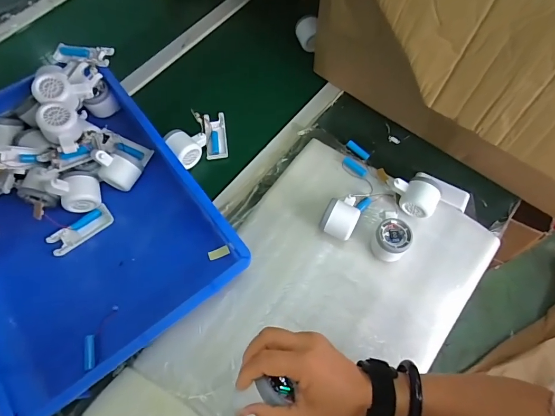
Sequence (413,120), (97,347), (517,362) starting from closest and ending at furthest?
(97,347) < (413,120) < (517,362)

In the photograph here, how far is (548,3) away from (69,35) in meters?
0.94

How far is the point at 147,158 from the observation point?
678mm

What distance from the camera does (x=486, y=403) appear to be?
32.5 centimetres

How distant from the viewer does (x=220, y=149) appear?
2.271 feet

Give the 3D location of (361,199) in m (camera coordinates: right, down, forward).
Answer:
(0.151, -0.016, 0.624)

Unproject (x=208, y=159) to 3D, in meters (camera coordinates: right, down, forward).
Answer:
(-0.129, -0.093, 0.686)

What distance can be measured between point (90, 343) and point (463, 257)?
595 mm

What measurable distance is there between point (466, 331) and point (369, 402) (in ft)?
3.48

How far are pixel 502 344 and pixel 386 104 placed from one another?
38.50 inches

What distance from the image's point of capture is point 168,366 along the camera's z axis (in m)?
0.54

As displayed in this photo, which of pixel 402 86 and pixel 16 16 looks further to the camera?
pixel 16 16

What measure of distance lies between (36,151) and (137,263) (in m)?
0.26

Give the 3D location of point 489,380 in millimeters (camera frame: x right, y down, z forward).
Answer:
(211, 172, 339)

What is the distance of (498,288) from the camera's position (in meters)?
1.16

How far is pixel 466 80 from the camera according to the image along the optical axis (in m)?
0.47

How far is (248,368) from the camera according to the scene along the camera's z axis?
329 millimetres

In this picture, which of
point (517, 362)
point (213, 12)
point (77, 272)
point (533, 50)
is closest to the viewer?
point (533, 50)

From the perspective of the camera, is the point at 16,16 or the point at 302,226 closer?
the point at 302,226

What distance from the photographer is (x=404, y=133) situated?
2.276 ft

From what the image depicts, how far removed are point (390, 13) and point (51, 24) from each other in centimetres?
80.4

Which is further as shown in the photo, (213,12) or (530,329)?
(530,329)

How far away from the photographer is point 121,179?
2.069ft
